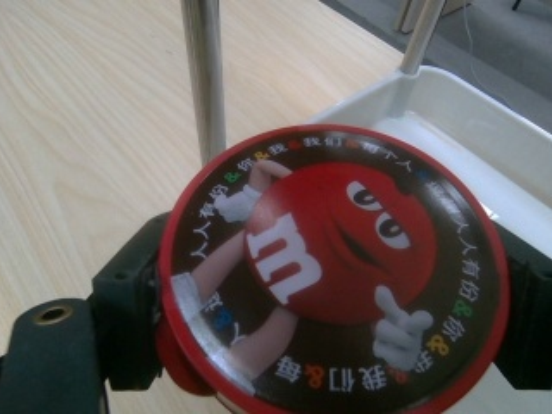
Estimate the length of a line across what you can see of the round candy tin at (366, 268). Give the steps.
Physical size ≈ 6.7 cm
Edges: (159, 268), (504, 268)
Size in pixels = 504 - 159 = 345 px
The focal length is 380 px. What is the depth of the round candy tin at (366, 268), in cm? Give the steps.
Depth = focal length × physical size / size in pixels = 380 × 6.7 / 345 = 7.4 cm
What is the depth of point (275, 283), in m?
0.070
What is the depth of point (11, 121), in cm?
30.1
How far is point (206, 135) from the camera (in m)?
0.161
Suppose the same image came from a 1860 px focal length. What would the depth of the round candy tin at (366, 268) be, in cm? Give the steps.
Depth = focal length × physical size / size in pixels = 1860 × 6.7 / 345 = 36.1 cm
